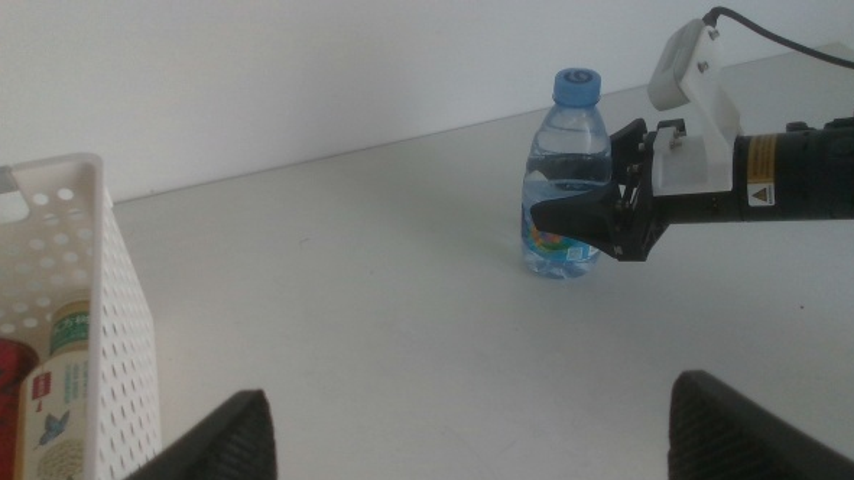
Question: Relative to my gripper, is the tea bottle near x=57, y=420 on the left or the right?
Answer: The tea bottle near x=57, y=420? left.

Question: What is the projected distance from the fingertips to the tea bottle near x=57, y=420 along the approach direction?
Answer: The tea bottle near x=57, y=420 is 8.4 inches ahead.

